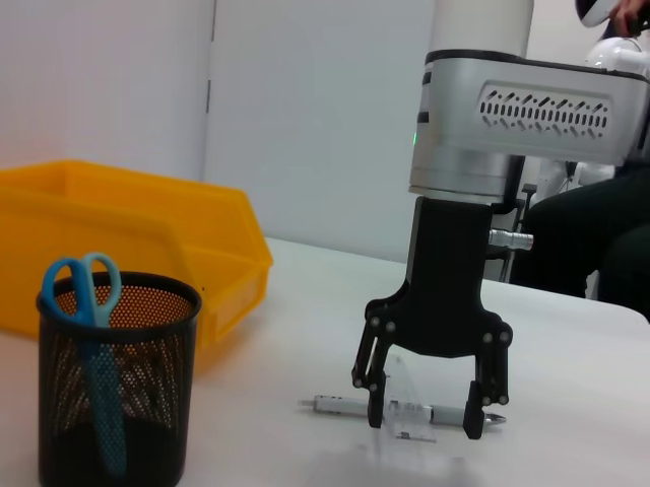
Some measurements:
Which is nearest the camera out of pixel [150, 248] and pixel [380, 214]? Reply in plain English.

Closer: pixel [150, 248]

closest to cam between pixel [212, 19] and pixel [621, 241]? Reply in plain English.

Pixel [212, 19] is closer.

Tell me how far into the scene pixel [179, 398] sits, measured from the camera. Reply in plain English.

It's roughly 33.0 centimetres from the lens.

